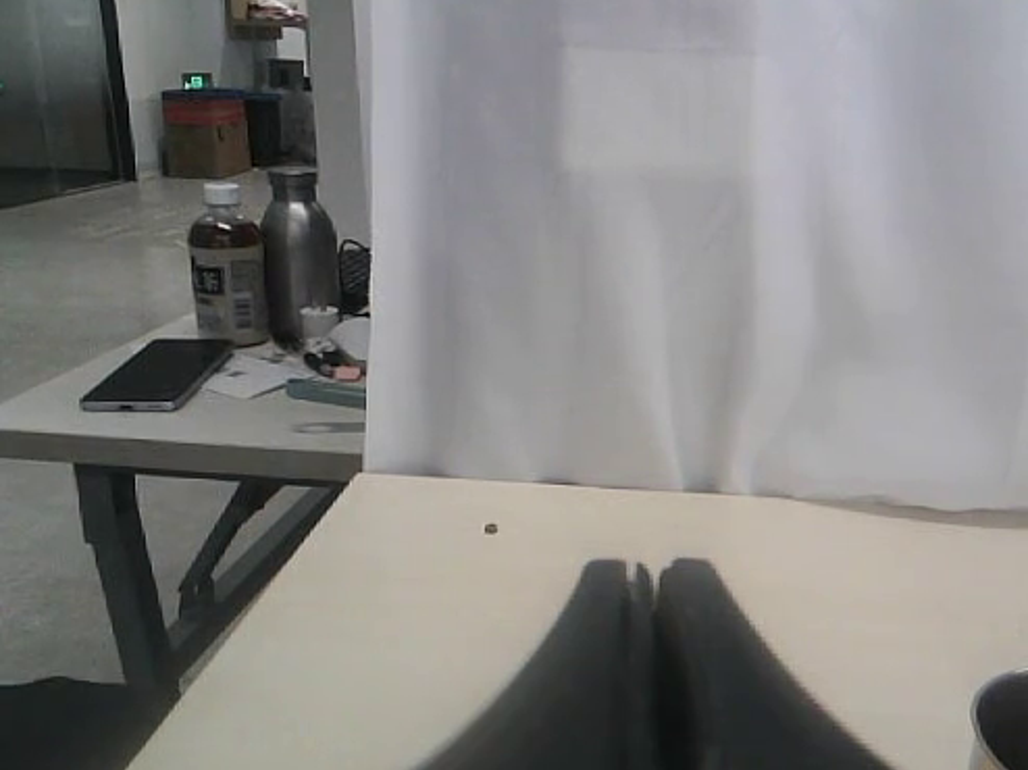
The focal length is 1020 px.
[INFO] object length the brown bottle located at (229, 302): 15.9 centimetres.
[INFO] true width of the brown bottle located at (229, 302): 6.9 centimetres.
